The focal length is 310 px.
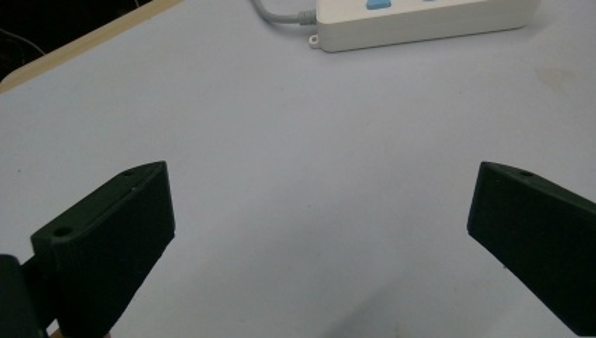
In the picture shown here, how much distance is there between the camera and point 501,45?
0.23 m

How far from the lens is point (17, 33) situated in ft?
4.00

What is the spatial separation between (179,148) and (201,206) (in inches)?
2.33

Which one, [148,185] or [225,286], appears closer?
[148,185]

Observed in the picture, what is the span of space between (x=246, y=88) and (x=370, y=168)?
13.0cm

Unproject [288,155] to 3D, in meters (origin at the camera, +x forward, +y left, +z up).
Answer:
(0.210, 0.006, 0.009)

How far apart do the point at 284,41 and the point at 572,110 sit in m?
0.22

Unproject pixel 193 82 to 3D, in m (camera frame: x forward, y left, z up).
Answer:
(0.277, 0.096, 0.079)

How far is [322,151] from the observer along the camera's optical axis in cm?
20.7

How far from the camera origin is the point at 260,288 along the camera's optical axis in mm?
163

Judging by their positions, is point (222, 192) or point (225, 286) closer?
point (225, 286)

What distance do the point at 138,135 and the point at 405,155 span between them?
8.18 inches

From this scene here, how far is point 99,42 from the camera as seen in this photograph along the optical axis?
13.84 inches

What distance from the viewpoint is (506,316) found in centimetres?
13.6

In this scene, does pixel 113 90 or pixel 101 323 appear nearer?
pixel 101 323

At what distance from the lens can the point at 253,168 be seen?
0.21 meters

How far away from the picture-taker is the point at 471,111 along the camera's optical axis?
0.20 m

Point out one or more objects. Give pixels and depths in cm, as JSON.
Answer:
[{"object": "power strip", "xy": [422, 17], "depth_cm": 23.4}]
